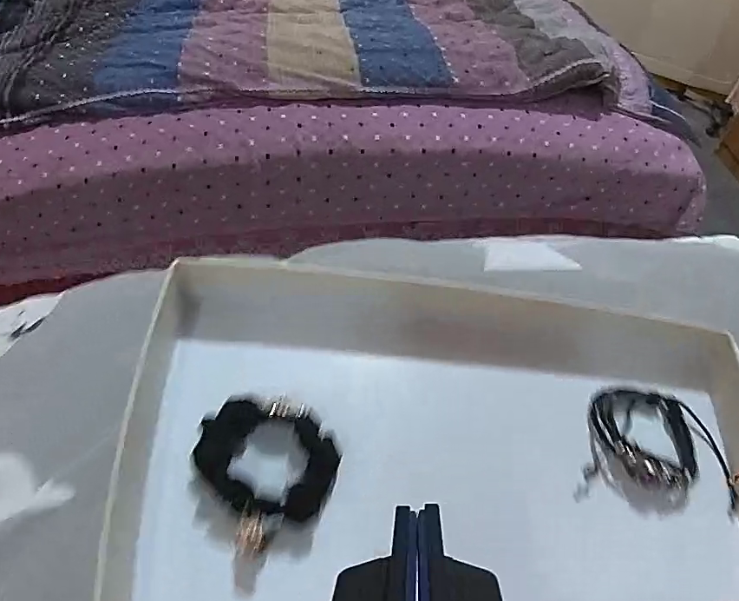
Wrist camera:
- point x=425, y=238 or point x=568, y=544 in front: point x=568, y=544
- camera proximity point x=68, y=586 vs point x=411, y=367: point x=68, y=586
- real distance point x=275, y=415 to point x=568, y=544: 15 cm
